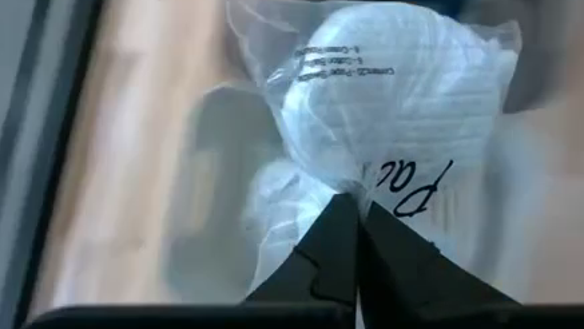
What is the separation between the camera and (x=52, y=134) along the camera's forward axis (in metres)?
0.395

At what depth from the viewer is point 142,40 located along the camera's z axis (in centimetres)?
38.6

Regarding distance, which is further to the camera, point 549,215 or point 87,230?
point 87,230

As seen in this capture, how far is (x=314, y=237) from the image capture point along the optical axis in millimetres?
82

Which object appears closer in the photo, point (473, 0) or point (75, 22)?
point (473, 0)

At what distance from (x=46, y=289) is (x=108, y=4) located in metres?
0.263

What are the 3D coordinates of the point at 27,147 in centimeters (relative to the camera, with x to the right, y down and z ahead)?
(-24.1, -1.6, 40.5)

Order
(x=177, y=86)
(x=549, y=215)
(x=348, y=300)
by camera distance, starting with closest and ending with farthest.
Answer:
(x=348, y=300) < (x=549, y=215) < (x=177, y=86)

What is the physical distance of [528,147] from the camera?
0.919 ft

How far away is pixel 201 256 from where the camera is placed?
29.7 cm

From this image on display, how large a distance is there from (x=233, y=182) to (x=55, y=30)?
245mm

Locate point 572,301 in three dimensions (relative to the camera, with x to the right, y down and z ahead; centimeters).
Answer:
(17.7, 8.6, 26.6)

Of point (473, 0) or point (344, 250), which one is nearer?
point (344, 250)

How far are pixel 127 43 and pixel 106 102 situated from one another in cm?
5.6

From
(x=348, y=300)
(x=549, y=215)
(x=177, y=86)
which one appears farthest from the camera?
(x=177, y=86)

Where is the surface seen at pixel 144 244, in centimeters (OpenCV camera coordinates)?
(-12.2, 6.6, 37.0)

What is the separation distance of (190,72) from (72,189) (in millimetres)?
151

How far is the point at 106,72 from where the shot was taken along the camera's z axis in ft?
1.299

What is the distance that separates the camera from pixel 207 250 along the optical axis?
30.3 centimetres

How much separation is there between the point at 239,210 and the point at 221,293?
58mm

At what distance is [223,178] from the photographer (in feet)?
0.994

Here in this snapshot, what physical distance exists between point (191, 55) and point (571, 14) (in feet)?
0.951

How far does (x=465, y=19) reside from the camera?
297 millimetres
